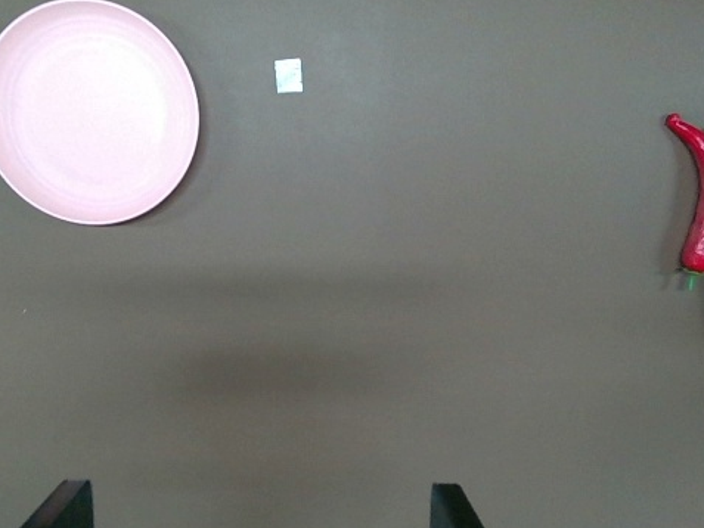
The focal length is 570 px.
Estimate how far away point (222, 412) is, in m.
0.59
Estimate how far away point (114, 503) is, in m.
0.61
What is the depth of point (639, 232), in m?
0.57
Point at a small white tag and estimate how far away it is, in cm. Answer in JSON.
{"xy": [287, 67], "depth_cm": 53.2}
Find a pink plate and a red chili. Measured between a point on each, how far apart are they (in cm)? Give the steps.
Pink plate: pixel (86, 96), depth ~ 53.0 cm
Red chili: pixel (703, 247), depth ~ 55.7 cm
Gap across the image ~ 61.1 cm
Depth gap = 55.7 - 53.0 = 2.7 cm
Distance = sqrt(gap across the image**2 + depth gap**2) = sqrt(61.1**2 + 2.7**2) = 61.2 cm
